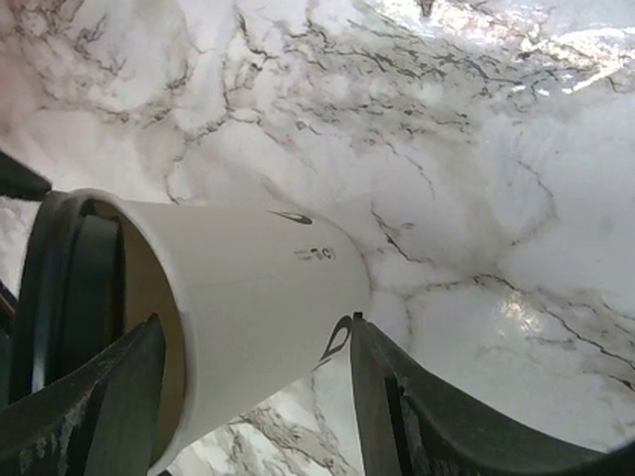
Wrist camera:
Q: distance between the point at (564, 191) and the point at (2, 67), in cm? Number only. 38.7
What depth does the camera see the point at (2, 67) at, in cm? Number only. 41.2
From where this photo was taken, how far away is the point at (267, 387), in cm? Number only. 18.3
Is the separation between the point at (270, 272) and the camera under 13 cm? No.
